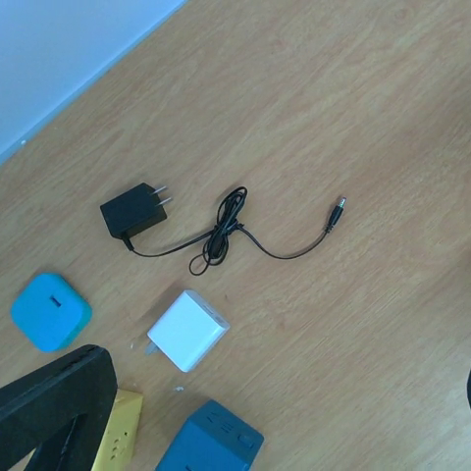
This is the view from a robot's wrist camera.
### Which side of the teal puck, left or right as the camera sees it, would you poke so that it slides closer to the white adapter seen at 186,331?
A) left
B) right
A

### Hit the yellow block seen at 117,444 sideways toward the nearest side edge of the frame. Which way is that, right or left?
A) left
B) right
A

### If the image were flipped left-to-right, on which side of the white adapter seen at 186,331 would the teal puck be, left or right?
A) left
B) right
B

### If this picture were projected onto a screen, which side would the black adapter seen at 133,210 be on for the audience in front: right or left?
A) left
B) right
A

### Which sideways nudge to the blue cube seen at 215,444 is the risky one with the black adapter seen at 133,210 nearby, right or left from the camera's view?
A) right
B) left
B

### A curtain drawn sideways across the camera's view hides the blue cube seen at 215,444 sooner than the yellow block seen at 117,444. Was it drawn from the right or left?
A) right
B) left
A

